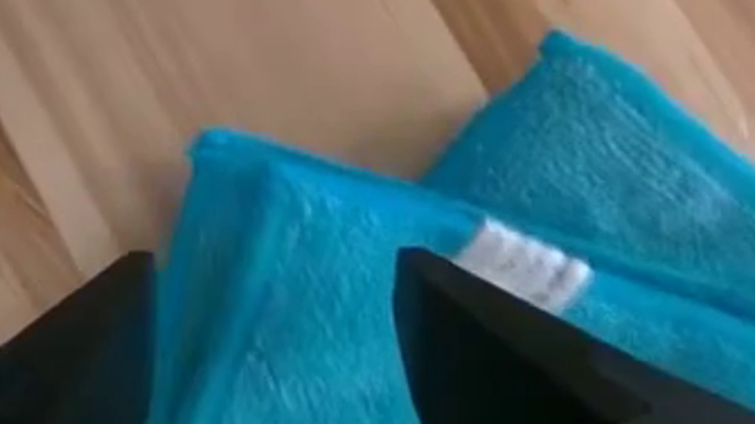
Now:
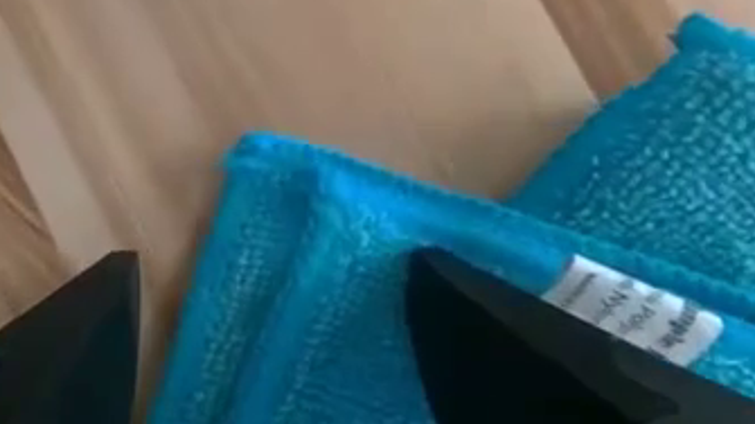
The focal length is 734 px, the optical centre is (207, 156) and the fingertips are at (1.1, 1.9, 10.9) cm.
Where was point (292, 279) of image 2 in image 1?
[248, 252]
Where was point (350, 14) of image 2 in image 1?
[289, 36]
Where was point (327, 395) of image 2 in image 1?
[277, 355]
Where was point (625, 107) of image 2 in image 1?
[503, 103]
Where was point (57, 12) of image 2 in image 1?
[53, 42]
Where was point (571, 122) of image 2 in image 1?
[464, 115]
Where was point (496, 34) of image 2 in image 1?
[406, 46]
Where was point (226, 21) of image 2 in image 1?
[189, 44]
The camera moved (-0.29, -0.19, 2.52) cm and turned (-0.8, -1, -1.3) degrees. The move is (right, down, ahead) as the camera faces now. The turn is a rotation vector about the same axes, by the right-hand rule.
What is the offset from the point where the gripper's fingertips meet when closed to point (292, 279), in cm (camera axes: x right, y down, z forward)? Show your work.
Match in image 1: (248, 252)
Lens distortion: small
Without the rotation = (248, 252) rotated by (0.8, 1, 1.3) degrees = (259, 243)
Disparity in y = 243 − 279 = -36 px
Pixels from centre = 243 − 156 = 87 px
Depth = (focal length × move down − pixels from centre × move ahead) ÷ disparity = (734 × (-0.19) − 87 × 2.52) ÷ (-36) = (-139.46 − 219.24) ÷ (-36) = -358.7 ÷ (-36) = 10.0 cm
Right of the camera = (x − centre x) × depth ÷ focal length = (292 − 207) × 10.0 ÷ 734 = 1.2 cm
Down from the camera = (y − centre y) × depth ÷ focal length = (279 − 156) × 10.0 ÷ 734 = 1.7 cm
From the fingertips = (right, down, depth) − fingertips = (1.2, 1.7, 10.0) − (1.1, 1.9, 10.9) = (0.1, -0.2, -0.9) cm
Between the fingers? yes
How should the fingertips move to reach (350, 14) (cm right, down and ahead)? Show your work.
Match in image 1: (289, 36)
Lens distortion: small
Without the rotation = (289, 36) rotated by (0.8, 1, 1.3) degrees = (305, 27)
Disparity in x = 305 − 350 = -45 px
Pixels from centre = 305 − 207 = 98 px
Depth = (focal length × move right − pixels from centre × move ahead) ÷ disparity = (734 × (-0.29) − 98 × 2.52) ÷ (-45) = (-212.86 − 246.96) ÷ (-45) = -459.82 ÷ (-45) = 10.2 cm
Right of the camera = (x − centre x) × depth ÷ focal length = (350 − 207) × 10.2 ÷ 734 = 2.0 cm
Down from the camera = (y − centre y) × depth ÷ focal length = (14 − 156) × 10.2 ÷ 734 = -2.0 cm
From the fingertips = (right, down, depth) − fingertips = (2.0, -2.0, 10.2) − (1.1, 1.9, 10.9) = (0.9, -3.9, -0.7) cm
Between the fingers? no
